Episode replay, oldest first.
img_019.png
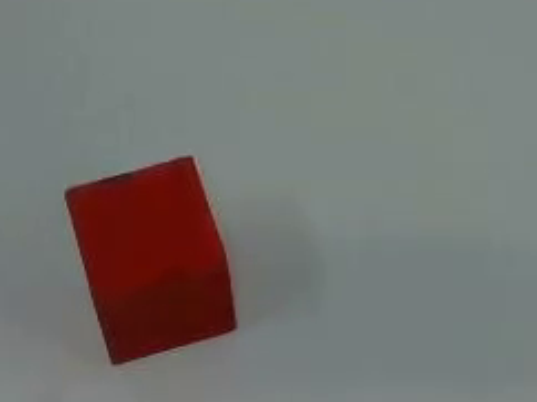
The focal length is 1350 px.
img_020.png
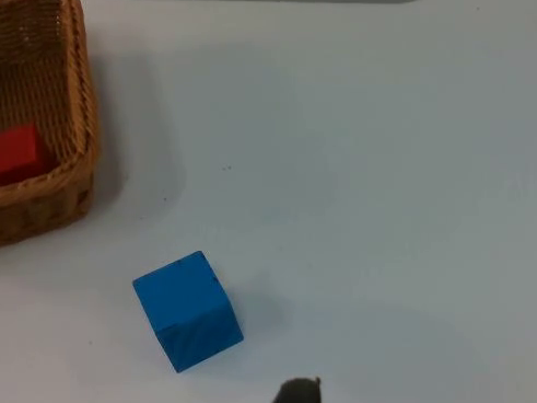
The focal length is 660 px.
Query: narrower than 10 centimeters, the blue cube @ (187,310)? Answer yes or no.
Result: Yes
